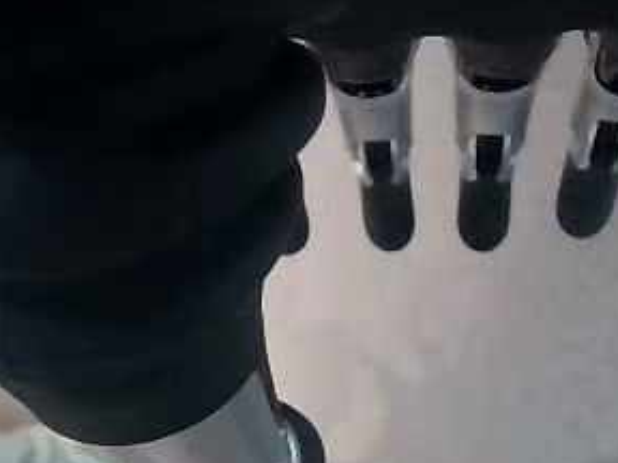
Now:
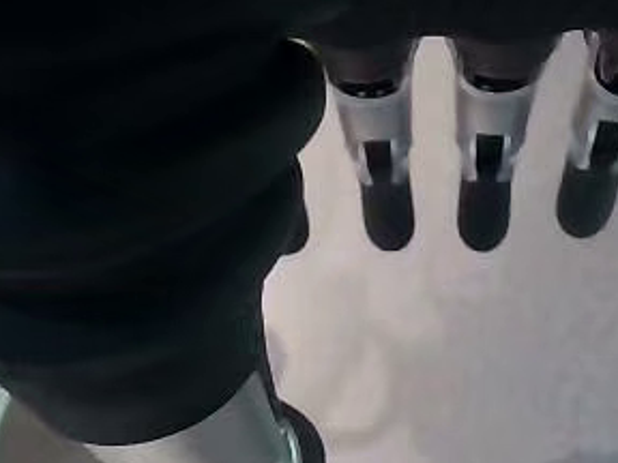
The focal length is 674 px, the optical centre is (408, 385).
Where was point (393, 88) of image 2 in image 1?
on the gripper
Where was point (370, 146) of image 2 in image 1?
on the gripper
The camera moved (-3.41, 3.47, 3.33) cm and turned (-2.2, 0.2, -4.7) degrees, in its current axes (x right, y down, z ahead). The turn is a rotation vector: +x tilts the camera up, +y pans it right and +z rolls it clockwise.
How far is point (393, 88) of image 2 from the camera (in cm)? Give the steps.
In image 1: it moves with the camera, so can't triangulate
Depth ≈ 13.3 cm
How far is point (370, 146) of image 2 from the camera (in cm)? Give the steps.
In image 1: it moves with the camera, so can't triangulate
Depth ≈ 16.6 cm
